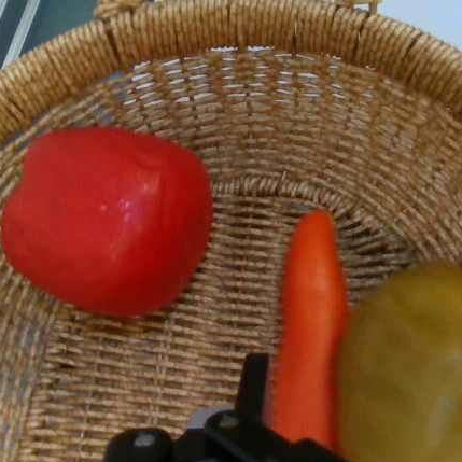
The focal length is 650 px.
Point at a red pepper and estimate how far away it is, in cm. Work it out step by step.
Location: (108, 215)
Edges: (16, 188), (203, 250)
Span in pixels = sqrt((203 - 16)**2 + (250 - 188)**2) = 197 px
Physical span ~ 7.3 cm
Depth = focal length * physical span / span in pixels = 650 * 7.3 / 197 = 24.1 cm
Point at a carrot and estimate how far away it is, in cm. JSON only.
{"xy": [313, 290], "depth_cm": 25.7}
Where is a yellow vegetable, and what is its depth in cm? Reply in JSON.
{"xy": [433, 363], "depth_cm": 19.2}
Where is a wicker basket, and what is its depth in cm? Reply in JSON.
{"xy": [308, 102], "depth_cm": 28.2}
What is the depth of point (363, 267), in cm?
28.3
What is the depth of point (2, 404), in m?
0.276
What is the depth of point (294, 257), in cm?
27.2
